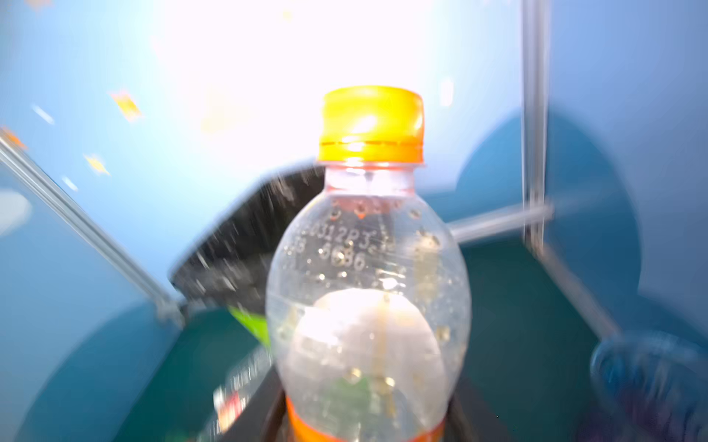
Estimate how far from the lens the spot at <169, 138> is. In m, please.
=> 0.590 metres
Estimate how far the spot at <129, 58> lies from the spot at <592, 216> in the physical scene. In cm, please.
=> 97.1 centimetres
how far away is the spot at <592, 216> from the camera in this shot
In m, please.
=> 0.478 metres
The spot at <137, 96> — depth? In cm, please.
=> 54.6 centimetres
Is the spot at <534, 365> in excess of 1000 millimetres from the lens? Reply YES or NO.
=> NO
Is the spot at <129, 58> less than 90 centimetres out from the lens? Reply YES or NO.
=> YES
